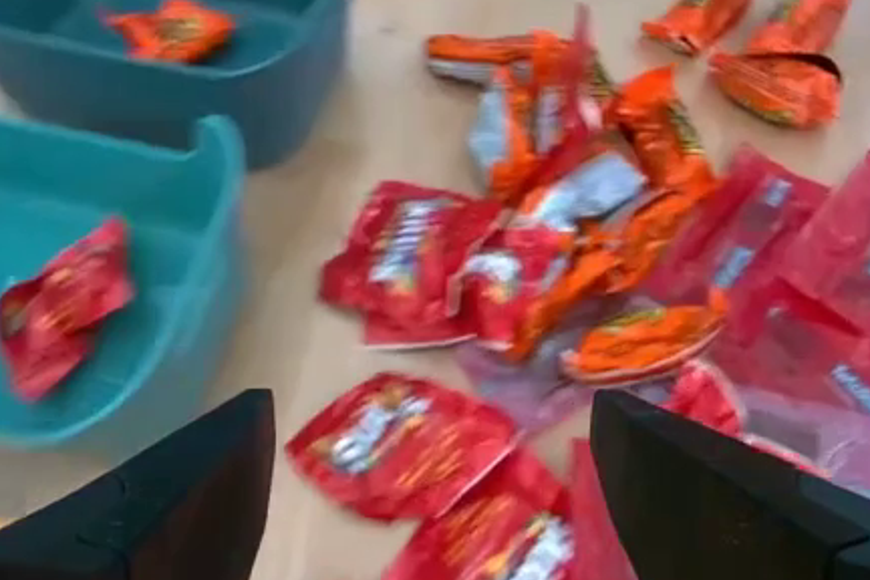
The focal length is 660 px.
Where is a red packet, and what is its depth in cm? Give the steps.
Location: (59, 309)
Endpoints: (6, 360), (127, 254)
Span in pixels = sqrt((127 - 6)^2 + (360 - 254)^2) = 161 px
Actual span: about 6.9 cm
Distance from the camera = focal length * actual span / span in pixels = 660 * 6.9 / 161 = 28.3 cm
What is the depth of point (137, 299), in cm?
31.0
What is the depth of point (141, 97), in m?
0.299
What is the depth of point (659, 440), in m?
0.086
